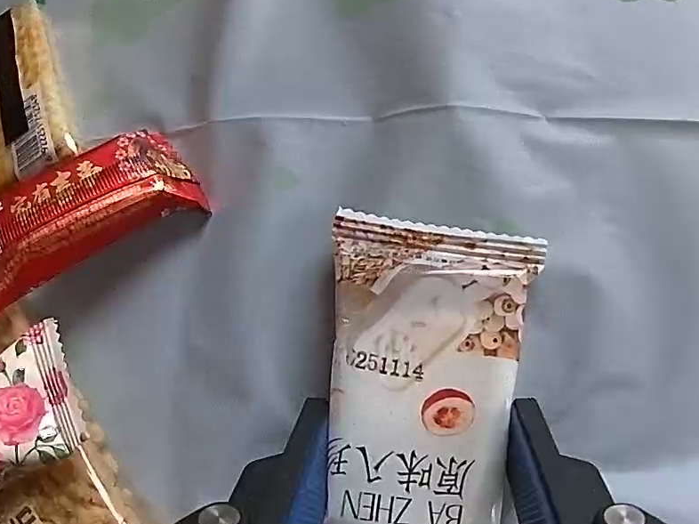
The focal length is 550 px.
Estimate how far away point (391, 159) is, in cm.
14.0
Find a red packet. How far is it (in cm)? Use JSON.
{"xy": [68, 212], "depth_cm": 11.4}
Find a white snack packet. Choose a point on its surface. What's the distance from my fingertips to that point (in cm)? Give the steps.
Where the fingertips would meet: pixel (423, 419), depth ≈ 12.9 cm
White snack packet: pixel (429, 300), depth ≈ 11.8 cm
Forward = object depth − fingertip depth = 11.8 − 12.9 = -1.1 cm
Right of the fingertips ≈ 0.1 cm
Down from the fingertips ≈ -3.0 cm
Straight-line distance = √(forward² + right² + down²) = √((-1.1)² + 0.1² + (-3.0)²) = 3.2 cm
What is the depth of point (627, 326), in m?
0.12
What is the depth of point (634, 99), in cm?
14.3
